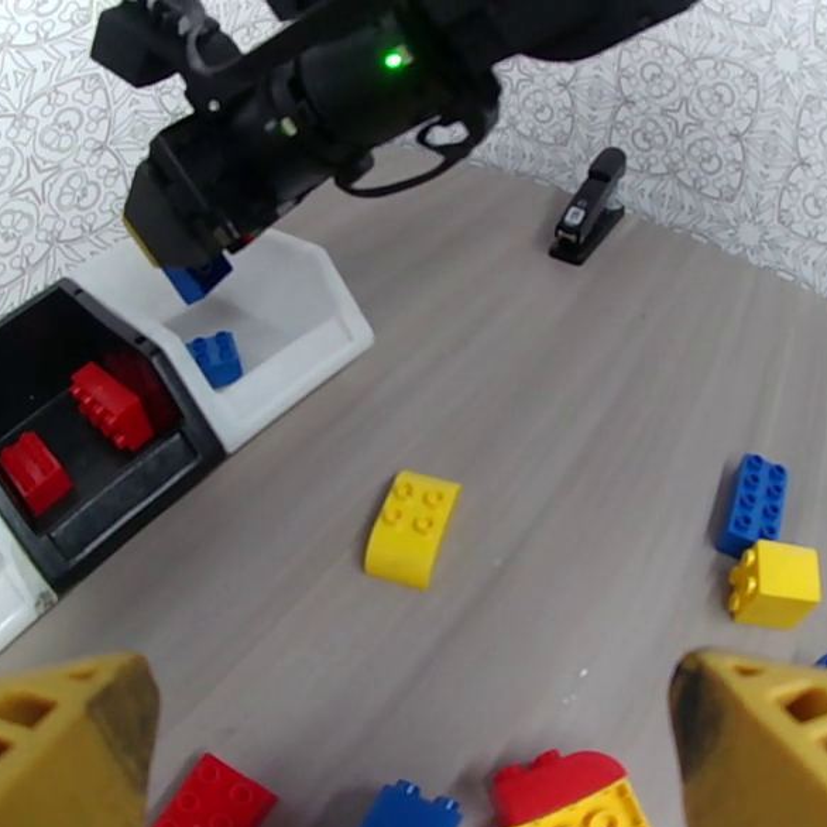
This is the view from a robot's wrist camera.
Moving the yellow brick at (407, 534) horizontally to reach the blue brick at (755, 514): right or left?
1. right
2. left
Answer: 1
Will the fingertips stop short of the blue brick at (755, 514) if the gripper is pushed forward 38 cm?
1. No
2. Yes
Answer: 1
